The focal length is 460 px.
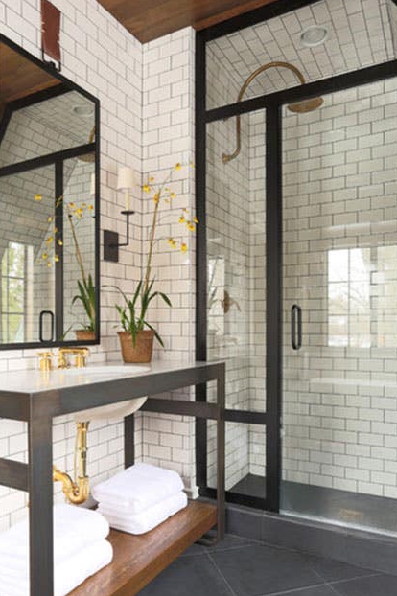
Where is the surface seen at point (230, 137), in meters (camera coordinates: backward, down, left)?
(-2.80, -0.94, -0.19)

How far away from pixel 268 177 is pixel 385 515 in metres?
1.91

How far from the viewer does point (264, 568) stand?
2.12 metres

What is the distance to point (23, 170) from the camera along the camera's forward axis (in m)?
2.05

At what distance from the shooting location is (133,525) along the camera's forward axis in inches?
79.5

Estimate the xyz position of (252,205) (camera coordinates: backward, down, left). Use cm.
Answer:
(-268, -52, -31)

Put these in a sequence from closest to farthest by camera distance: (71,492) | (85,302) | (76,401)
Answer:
1. (76,401)
2. (71,492)
3. (85,302)

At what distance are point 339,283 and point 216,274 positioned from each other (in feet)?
2.32

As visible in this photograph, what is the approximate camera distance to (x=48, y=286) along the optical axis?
2.14 m

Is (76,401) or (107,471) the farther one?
(107,471)

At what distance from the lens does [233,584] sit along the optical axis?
1979 mm

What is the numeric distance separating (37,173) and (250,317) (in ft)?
4.40

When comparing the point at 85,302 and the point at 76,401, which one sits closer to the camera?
the point at 76,401

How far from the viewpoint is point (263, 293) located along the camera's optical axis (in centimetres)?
261

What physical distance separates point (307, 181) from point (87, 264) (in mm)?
1283

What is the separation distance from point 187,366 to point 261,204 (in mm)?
1054

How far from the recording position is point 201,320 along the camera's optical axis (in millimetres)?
2750

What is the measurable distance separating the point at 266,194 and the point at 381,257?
71 cm

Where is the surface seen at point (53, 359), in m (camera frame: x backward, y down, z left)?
(-2.16, 0.30, 0.69)

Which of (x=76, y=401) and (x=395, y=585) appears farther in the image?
(x=395, y=585)

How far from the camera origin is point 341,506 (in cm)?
243

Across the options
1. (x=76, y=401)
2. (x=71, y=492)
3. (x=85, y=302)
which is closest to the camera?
(x=76, y=401)

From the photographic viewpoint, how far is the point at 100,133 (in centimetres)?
257
